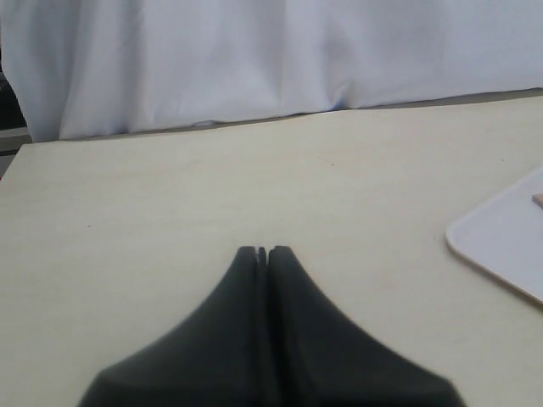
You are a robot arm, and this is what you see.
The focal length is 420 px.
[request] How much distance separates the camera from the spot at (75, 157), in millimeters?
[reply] 614
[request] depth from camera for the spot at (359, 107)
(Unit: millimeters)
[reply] 735
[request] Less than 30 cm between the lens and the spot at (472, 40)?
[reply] No.
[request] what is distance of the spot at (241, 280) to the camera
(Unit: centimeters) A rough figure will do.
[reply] 9
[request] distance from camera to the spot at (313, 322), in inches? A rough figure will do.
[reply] 3
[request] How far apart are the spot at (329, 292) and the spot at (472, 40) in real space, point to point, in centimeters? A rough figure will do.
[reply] 53
